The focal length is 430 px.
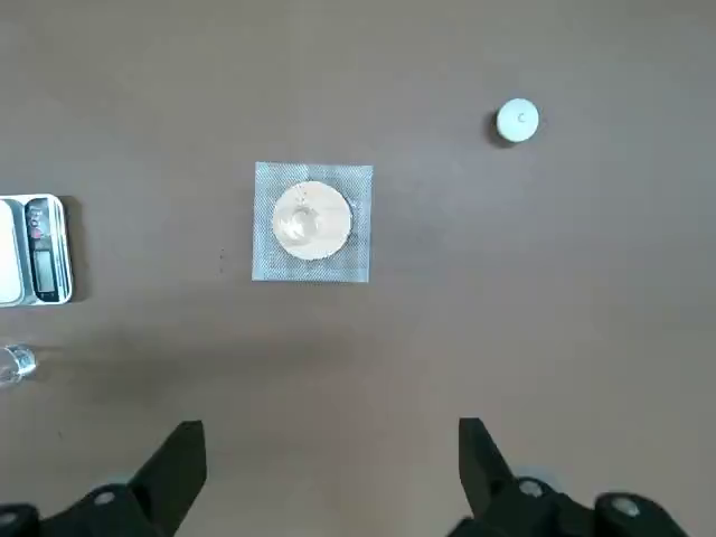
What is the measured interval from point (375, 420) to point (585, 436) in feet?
0.984

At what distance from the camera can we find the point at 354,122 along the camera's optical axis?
57.6cm

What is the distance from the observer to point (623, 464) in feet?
2.013

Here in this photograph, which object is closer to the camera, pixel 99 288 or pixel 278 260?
pixel 278 260

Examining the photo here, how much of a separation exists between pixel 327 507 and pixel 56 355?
1.465 feet

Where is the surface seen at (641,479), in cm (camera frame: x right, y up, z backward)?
(40.4, -30.0, -61.5)

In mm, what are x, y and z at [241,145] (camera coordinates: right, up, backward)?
(-159, 167, -581)

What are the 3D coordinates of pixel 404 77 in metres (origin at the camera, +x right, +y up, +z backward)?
(0.059, 0.254, -0.569)

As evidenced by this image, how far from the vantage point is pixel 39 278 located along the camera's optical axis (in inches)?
22.80

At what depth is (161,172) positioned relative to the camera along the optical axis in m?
0.587

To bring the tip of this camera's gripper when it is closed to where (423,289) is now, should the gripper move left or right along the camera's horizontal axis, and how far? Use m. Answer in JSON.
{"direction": "right", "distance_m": 0.096}

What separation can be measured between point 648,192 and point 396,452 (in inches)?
19.57

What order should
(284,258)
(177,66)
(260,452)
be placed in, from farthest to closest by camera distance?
(260,452), (177,66), (284,258)

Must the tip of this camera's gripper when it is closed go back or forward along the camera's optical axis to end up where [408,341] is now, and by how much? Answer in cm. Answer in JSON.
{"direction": "forward", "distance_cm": 44.8}

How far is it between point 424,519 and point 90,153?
0.699 m

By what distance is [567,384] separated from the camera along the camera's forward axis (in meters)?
0.604

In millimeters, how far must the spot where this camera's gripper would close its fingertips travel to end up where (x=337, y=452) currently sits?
509

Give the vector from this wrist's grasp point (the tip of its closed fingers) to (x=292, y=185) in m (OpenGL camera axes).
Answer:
(-0.063, 0.145, -0.305)

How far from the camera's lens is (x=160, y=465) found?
0.381 ft

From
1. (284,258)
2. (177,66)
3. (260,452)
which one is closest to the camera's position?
(284,258)

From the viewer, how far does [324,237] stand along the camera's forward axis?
459 millimetres

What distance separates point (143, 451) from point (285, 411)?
21.8cm

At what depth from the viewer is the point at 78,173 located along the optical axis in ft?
1.930

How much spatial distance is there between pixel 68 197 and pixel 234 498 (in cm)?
48.7

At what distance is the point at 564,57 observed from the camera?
56.2 centimetres

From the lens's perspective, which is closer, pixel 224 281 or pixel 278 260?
pixel 278 260
